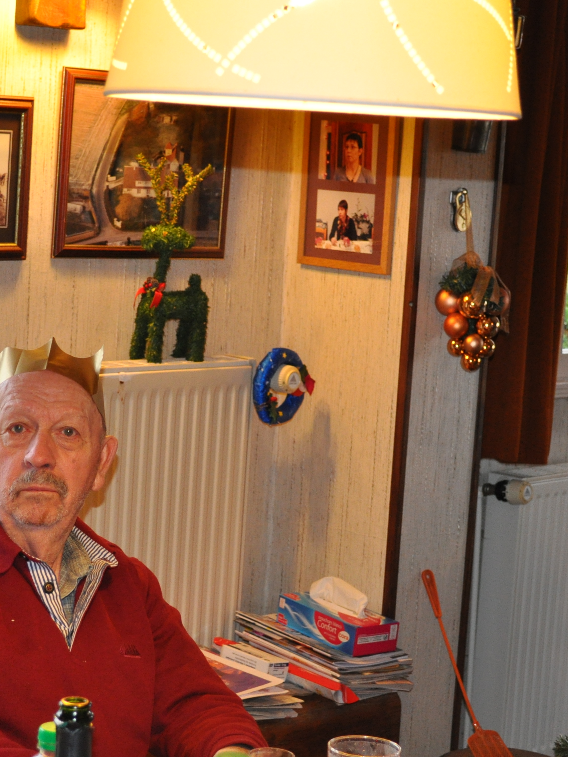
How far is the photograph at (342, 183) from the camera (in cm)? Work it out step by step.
Edges: (354, 114), (344, 270)
Physical size ≈ 30.2 cm
Size in pixels = √((354 - 344)² + (270 - 114)²) = 156 px
Focal length ≈ 2060 px
Depth = focal length × physical size / size in pixels = 2060 × 30.2 / 156 = 398.8 cm
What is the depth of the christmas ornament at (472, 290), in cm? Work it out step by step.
Edges: (451, 194), (492, 353)
Physical size ≈ 31.9 cm
Size in pixels = √((492 - 451)² + (353 - 194)²) = 164 px
Depth = focal length × physical size / size in pixels = 2060 × 31.9 / 164 = 400.7 cm
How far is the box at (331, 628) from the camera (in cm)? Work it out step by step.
Edges: (277, 610), (397, 643)
Physical size ≈ 23.5 cm
Size in pixels = √((397 - 277)² + (643 - 610)²) = 124 px
Depth = focal length × physical size / size in pixels = 2060 × 23.5 / 124 = 390.4 cm
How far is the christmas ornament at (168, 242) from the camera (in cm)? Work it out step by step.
Edges: (163, 156), (154, 362)
Physical size ≈ 38.7 cm
Size in pixels = √((163 - 154)² + (362 - 156)²) = 206 px
Depth = focal length × physical size / size in pixels = 2060 × 38.7 / 206 = 387.0 cm
